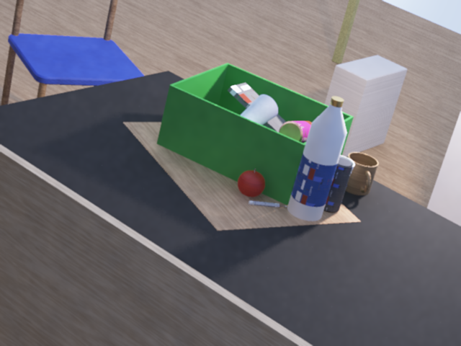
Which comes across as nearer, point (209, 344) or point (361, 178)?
point (209, 344)

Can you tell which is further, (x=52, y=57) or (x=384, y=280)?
(x=52, y=57)

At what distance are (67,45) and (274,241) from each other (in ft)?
6.424

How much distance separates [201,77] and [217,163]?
10.72 inches

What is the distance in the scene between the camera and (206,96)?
3.034 meters

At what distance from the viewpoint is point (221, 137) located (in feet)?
9.175

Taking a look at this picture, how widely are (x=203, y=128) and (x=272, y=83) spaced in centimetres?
30.3

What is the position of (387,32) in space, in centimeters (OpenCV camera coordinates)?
(101.1, -90.0, 707.6)

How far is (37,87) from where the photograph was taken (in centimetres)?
500.4

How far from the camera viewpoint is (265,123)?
9.367 ft

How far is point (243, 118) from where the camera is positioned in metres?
2.748

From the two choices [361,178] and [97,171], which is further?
[361,178]

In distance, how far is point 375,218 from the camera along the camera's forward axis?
2.805 meters

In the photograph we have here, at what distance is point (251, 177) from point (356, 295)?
44.4 centimetres

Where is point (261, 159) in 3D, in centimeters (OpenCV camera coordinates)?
(7.7, -3.3, 275.6)

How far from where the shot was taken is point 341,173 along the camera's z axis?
272.2 cm

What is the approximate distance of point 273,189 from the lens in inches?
108.73
